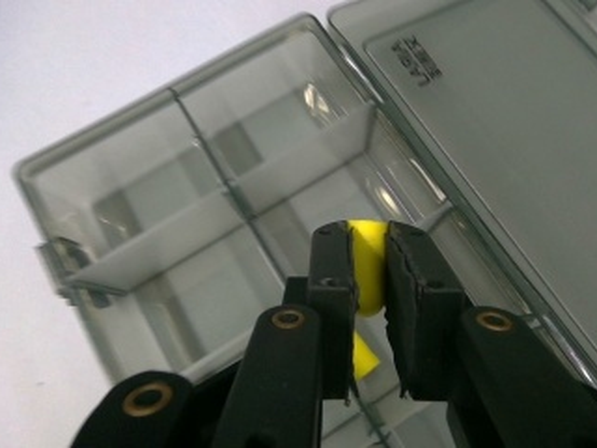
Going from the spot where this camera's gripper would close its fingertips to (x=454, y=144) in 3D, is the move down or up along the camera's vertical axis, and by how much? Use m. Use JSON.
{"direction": "up", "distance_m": 0.043}

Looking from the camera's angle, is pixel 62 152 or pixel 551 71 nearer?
pixel 62 152

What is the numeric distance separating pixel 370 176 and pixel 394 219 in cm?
2.3

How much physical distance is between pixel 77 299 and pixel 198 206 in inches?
2.05

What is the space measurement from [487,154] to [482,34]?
0.214 feet

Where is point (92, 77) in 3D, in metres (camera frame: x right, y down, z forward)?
(-0.106, -0.075, 0.215)

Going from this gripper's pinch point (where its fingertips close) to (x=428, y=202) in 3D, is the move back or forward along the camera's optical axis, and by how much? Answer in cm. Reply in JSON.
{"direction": "forward", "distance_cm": 6.9}

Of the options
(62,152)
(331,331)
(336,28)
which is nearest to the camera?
(331,331)

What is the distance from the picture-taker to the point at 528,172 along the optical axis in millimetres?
179

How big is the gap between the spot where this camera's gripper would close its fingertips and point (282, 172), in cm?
6.1

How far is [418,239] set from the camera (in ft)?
0.277

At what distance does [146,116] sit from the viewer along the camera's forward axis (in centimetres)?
16.5

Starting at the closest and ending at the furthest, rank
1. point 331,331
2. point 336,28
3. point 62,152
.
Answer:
point 331,331, point 62,152, point 336,28

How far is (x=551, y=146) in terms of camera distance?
181 mm

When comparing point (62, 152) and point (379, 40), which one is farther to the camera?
point (379, 40)

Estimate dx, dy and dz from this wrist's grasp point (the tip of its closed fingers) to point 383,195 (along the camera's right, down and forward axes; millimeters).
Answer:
(22, -20, 72)

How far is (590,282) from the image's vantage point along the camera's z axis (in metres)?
0.163

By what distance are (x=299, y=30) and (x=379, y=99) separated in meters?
0.045

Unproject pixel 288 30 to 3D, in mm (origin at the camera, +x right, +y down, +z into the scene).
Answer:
(-4, -80, 168)

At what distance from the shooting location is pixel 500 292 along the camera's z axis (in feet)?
0.548

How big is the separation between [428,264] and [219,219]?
4.21 inches

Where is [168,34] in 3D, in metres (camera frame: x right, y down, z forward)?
(-0.068, -0.100, 0.218)

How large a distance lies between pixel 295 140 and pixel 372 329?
9.4cm

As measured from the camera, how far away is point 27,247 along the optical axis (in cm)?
19.3

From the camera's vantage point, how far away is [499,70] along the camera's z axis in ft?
0.631

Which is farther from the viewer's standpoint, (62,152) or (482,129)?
(482,129)

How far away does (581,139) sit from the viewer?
181 mm
